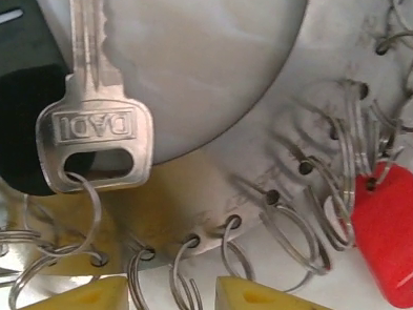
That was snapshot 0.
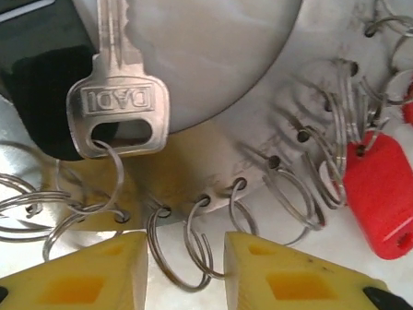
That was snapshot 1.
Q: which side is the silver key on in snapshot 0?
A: Left.
